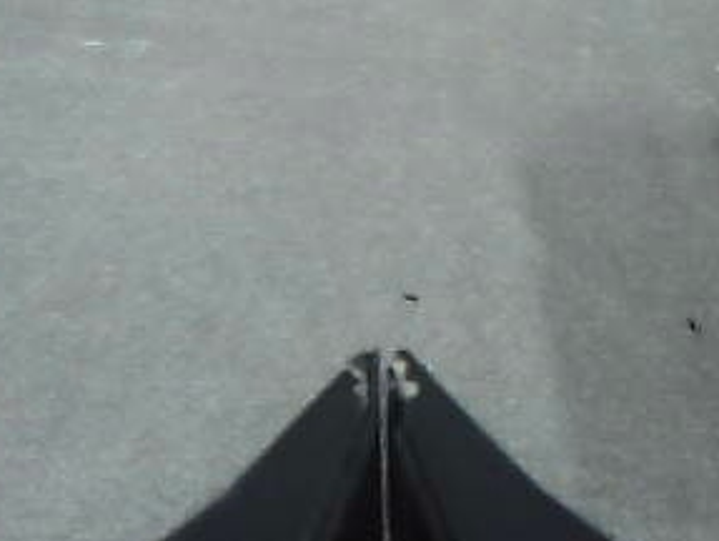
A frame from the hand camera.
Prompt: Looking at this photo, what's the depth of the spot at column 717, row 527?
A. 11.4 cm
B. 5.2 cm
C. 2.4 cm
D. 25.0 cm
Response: D. 25.0 cm

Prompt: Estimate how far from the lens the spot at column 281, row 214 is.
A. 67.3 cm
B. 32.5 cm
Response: B. 32.5 cm

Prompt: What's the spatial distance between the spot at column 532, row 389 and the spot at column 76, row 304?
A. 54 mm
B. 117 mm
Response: B. 117 mm

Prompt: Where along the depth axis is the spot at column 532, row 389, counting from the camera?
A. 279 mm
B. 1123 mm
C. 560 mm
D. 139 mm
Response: A. 279 mm

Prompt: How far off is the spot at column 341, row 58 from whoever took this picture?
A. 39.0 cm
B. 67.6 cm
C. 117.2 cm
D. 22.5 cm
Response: A. 39.0 cm

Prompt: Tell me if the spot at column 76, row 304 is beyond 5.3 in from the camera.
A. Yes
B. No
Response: A. Yes

